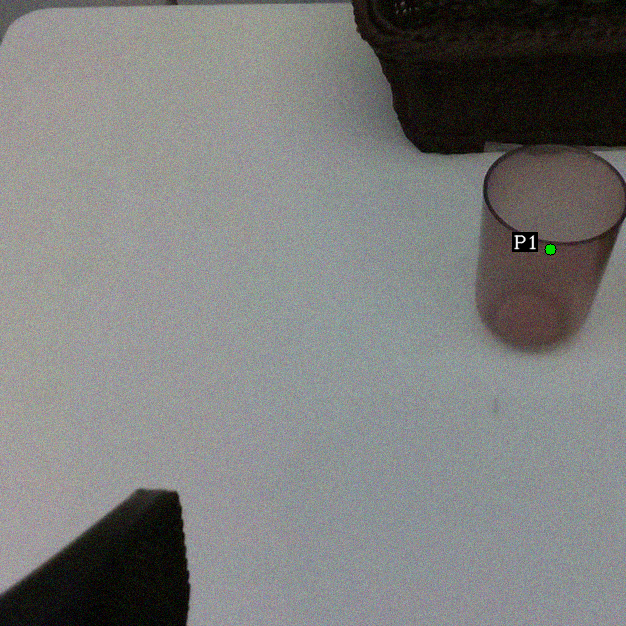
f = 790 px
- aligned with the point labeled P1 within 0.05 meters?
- no
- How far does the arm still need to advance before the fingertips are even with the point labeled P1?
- 0.239 meters
